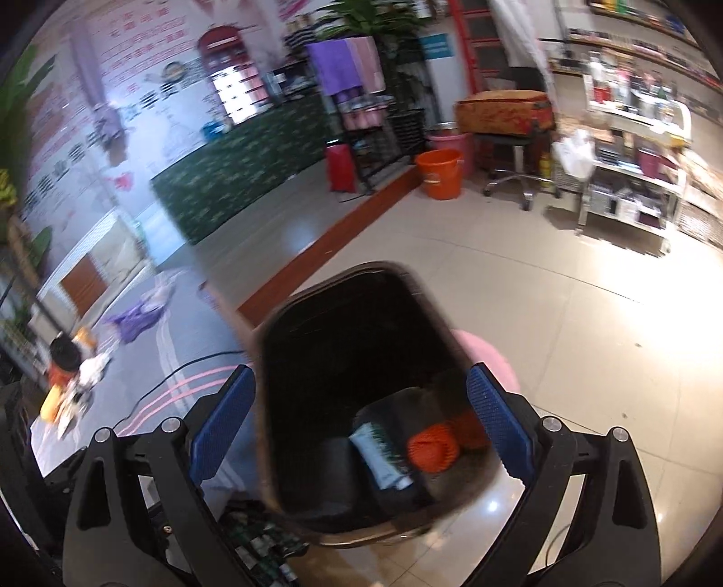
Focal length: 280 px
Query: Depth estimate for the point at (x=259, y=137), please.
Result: 219.6 centimetres
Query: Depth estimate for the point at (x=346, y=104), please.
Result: 129.5 centimetres
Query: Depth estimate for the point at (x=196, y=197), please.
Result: 201.3 centimetres
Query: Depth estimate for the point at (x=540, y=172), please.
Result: 139.3 centimetres
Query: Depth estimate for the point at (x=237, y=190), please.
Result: 223.6 centimetres
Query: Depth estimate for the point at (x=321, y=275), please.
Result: 144.3 centimetres
